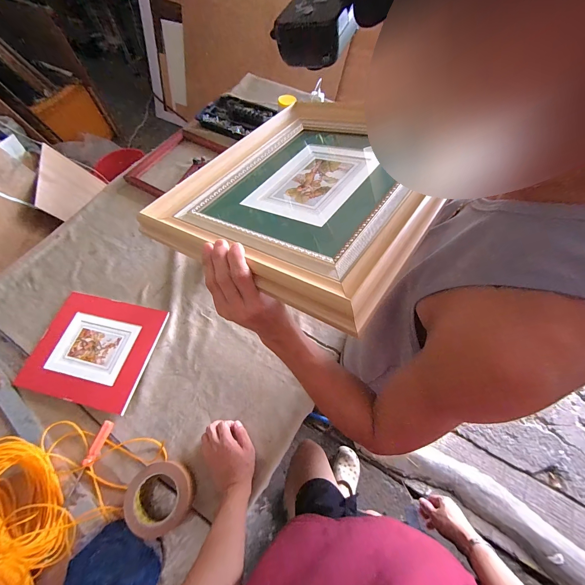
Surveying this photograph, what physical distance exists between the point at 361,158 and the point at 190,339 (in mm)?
545

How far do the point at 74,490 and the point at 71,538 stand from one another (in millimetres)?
78

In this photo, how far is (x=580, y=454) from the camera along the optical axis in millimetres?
1282

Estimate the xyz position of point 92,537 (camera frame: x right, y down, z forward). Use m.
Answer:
(-0.369, 0.452, 0.539)

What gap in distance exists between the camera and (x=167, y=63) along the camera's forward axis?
2008mm

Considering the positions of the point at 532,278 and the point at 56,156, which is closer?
the point at 532,278

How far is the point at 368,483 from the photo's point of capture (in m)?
1.224

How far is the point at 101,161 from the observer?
167.7 centimetres

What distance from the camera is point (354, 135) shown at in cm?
51.8

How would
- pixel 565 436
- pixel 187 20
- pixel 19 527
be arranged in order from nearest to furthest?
pixel 19 527
pixel 565 436
pixel 187 20

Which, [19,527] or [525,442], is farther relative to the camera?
[525,442]

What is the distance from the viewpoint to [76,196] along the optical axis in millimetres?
1298

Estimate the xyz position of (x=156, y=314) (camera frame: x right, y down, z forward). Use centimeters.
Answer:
(-34.0, 5.5, 73.3)

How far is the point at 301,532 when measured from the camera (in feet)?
1.700

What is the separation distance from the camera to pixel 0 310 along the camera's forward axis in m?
0.757

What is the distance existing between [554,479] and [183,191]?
179.3 centimetres

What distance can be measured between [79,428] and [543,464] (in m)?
1.738

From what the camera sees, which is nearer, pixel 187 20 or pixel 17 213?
pixel 17 213

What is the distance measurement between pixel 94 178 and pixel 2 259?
22.67 inches

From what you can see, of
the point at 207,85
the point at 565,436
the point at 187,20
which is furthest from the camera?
the point at 207,85

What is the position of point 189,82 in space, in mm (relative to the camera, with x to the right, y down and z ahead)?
(-716, -1464, 2031)

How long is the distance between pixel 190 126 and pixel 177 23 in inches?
55.32

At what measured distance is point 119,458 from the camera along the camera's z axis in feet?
2.002
